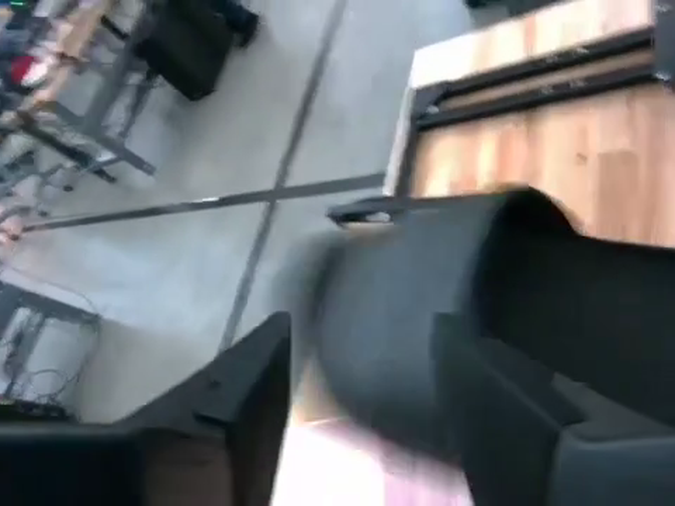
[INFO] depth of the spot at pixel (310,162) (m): 2.32
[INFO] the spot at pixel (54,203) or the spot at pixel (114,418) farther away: spot at pixel (54,203)
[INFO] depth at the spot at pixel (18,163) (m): 3.92
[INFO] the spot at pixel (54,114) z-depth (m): 2.94
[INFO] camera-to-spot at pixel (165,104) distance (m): 3.75
